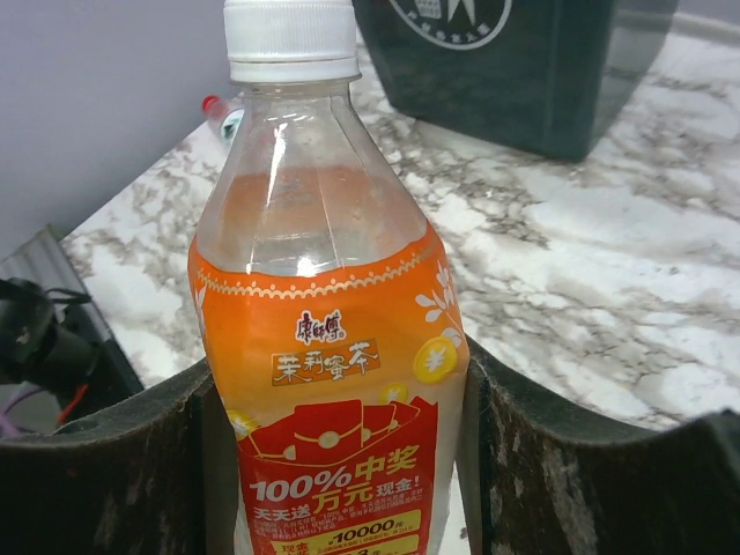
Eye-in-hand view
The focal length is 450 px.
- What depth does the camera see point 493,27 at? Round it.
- 37 centimetres.
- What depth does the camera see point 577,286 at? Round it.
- 40 centimetres.
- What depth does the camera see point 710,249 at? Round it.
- 38 centimetres.
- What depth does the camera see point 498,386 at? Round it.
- 9 centimetres.
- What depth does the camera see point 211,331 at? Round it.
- 9 centimetres.
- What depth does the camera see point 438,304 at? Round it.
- 10 centimetres.
